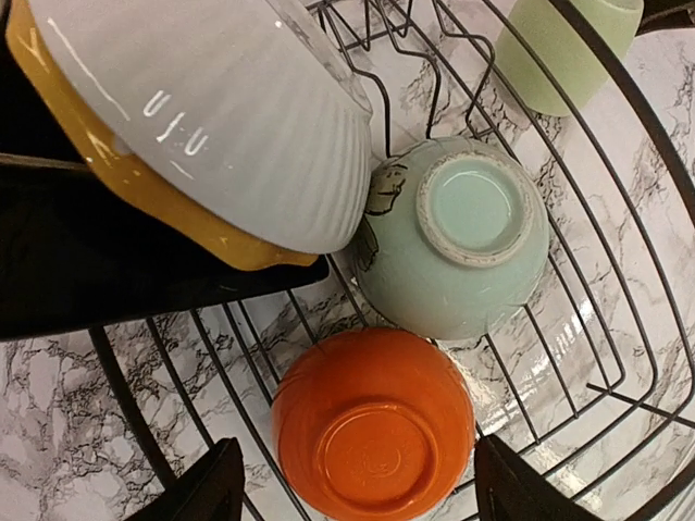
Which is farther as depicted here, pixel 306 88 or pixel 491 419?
pixel 491 419

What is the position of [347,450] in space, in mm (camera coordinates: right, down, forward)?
(0, 82, 145)

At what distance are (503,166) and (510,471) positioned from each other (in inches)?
5.03

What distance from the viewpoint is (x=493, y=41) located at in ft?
0.809

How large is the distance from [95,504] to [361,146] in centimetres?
34.3

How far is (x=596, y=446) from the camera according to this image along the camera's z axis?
8.07 inches

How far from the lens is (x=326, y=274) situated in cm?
20.8

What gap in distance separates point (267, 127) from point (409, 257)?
9.4cm

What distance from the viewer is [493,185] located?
15.4 cm

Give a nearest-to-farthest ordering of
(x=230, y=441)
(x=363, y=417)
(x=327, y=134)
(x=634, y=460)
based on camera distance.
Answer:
(x=230, y=441) < (x=327, y=134) < (x=363, y=417) < (x=634, y=460)

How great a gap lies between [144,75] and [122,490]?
0.981ft

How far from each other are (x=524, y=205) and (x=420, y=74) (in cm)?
15.0

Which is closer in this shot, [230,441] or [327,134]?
[230,441]

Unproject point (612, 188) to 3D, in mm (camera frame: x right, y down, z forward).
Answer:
(203, -56, 228)

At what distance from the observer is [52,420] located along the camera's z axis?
22.4cm

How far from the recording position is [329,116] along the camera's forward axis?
4.59 inches

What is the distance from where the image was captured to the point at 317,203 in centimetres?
11.8

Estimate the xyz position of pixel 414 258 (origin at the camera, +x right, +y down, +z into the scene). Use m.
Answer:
(0.031, -0.001, 0.165)

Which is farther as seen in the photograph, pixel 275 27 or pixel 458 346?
pixel 458 346

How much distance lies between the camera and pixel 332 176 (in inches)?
4.81

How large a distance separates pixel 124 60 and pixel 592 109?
31.3 cm

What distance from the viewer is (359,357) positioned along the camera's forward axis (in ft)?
0.548

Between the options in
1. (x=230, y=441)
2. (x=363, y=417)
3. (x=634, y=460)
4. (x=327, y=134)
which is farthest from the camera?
(x=634, y=460)
